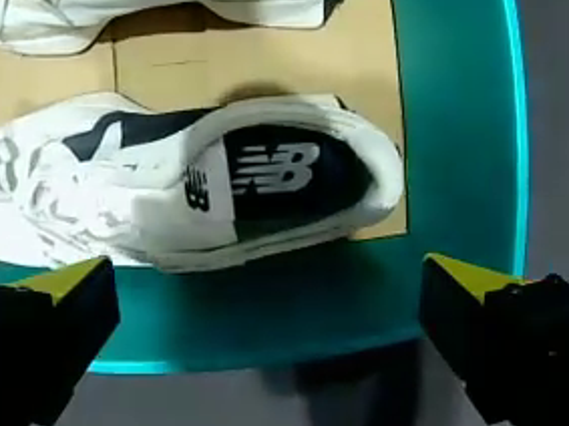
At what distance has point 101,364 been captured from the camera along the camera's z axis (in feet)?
0.580

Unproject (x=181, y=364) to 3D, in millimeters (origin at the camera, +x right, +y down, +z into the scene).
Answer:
(-45, 71, 182)

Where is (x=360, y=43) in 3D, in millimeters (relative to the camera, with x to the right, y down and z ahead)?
(57, -122, 291)

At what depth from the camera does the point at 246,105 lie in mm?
200

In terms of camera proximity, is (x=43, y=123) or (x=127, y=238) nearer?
(x=127, y=238)

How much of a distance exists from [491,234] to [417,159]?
99 mm

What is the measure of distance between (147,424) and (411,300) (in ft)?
0.908

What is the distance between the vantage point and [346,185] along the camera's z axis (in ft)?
0.858

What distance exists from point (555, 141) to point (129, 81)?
380 mm

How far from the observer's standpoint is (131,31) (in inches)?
10.44

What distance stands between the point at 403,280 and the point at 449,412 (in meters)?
0.261

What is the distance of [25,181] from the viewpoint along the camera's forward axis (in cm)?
20.3

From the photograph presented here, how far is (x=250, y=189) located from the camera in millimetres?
255

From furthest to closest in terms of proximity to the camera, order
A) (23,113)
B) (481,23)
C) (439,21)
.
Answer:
1. (23,113)
2. (439,21)
3. (481,23)

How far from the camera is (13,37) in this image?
21.4 centimetres

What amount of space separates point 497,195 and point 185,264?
162 millimetres

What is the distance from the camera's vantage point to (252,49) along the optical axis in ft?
0.920

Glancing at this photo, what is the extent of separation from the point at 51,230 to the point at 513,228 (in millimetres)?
237

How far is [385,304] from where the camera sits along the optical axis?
0.223 m

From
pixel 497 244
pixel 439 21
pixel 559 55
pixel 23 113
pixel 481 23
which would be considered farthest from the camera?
pixel 559 55

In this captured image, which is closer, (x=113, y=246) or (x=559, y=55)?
(x=113, y=246)

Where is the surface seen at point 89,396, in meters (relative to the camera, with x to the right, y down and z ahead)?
(-0.170, 0.178, 0.336)

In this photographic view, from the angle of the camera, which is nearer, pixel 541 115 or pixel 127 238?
pixel 127 238
